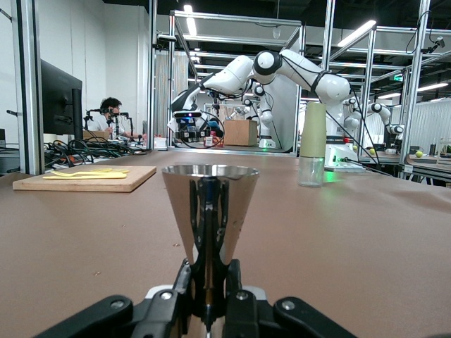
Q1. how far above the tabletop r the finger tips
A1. About 1.8 inches

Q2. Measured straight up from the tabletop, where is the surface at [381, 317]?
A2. About 0.0 inches

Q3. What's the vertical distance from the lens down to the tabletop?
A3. About 5.1 inches

